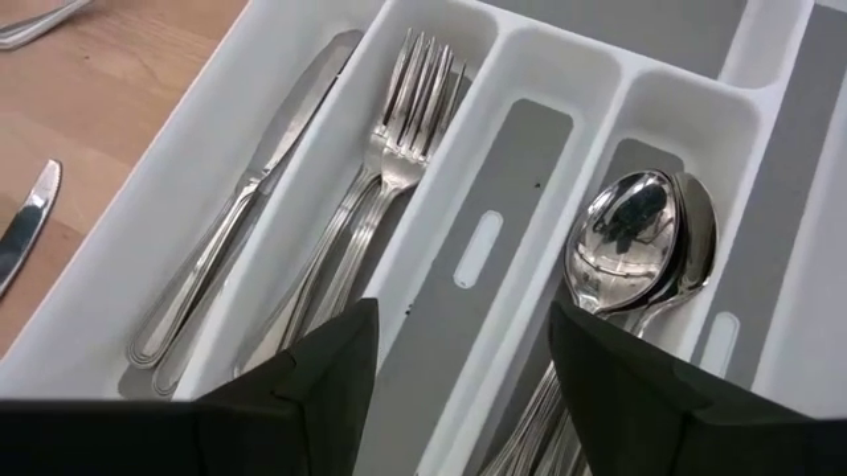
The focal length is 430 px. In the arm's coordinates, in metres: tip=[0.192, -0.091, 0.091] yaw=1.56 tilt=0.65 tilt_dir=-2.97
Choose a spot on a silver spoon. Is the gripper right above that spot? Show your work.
Silver spoon: at (622, 239)
Spot straight below the gripper: (473, 336)
Offset right in the image ≈ 0.061 m
Offset up in the image ≈ 0.037 m
Image right, in the arm's axes = (cos(yaw), sin(yaw)) = (cos(1.56), sin(1.56)) = (0.011, 1.000)
Image up, in the arm's axes = (-sin(yaw), cos(yaw)) = (-1.000, 0.011)
Move = offset right × image right + offset up × image up = 0.061 × (0.011, 1.000) + 0.037 × (-1.000, 0.011) = (-0.036, 0.061) m
New position = tip + move = (0.192, -0.091) + (-0.036, 0.061) = (0.156, -0.030) m
Length of the move = √((-0.036)² + 0.061²) = 0.071 m
Lined up (within 0.02 m)? 0.071 ≥ 0.02, so no
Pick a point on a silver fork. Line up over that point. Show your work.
Silver fork: at (410, 140)
Spot straight below the gripper: (473, 336)
Offset right in the image ≈ -0.029 m
Offset up in the image ≈ 0.095 m
Image right, in the arm's axes = (cos(yaw), sin(yaw)) = (cos(1.56), sin(1.56)) = (0.011, 1.000)
Image up, in the arm's axes = (-sin(yaw), cos(yaw)) = (-1.000, 0.011)
Move = offset right × image right + offset up × image up = -0.029 × (0.011, 1.000) + 0.095 × (-1.000, 0.011) = (-0.095, -0.028) m
New position = tip + move = (0.192, -0.091) + (-0.095, -0.028) = (0.097, -0.119) m
Length of the move = √((-0.095)² + (-0.028)²) = 0.099 m
Lined up before the move (within 0.02 m)? 0.099 ≥ 0.02, so no
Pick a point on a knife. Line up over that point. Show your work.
Knife: at (180, 295)
Spot straight below the gripper: (473, 336)
Offset right in the image ≈ -0.147 m
Offset up in the image ≈ 0.019 m
Image right, in the arm's axes = (cos(yaw), sin(yaw)) = (cos(1.56), sin(1.56)) = (0.011, 1.000)
Image up, in the arm's axes = (-sin(yaw), cos(yaw)) = (-1.000, 0.011)
Move = offset right × image right + offset up × image up = -0.147 × (0.011, 1.000) + 0.019 × (-1.000, 0.011) = (-0.021, -0.147) m
New position = tip + move = (0.192, -0.091) + (-0.021, -0.147) = (0.171, -0.238) m
Length of the move = √((-0.021)² + (-0.147)²) = 0.148 m
Lined up before the move (within 0.02 m)? 0.148 ≥ 0.02, so no
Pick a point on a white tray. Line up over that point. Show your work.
White tray: at (678, 90)
Spot straight below the gripper: (473, 336)
Offset right in the image ≈ 0.094 m
Offset up in the image ≈ 0.106 m
Image right, in the arm's axes = (cos(yaw), sin(yaw)) = (cos(1.56), sin(1.56)) = (0.011, 1.000)
Image up, in the arm's axes = (-sin(yaw), cos(yaw)) = (-1.000, 0.011)
Move = offset right × image right + offset up × image up = 0.094 × (0.011, 1.000) + 0.106 × (-1.000, 0.011) = (-0.105, 0.095) m
New position = tip + move = (0.192, -0.091) + (-0.105, 0.095) = (0.087, 0.004) m
Length of the move = √((-0.105)² + 0.095²) = 0.142 m
Lined up before the move (within 0.02 m)? 0.142 ≥ 0.02, so no
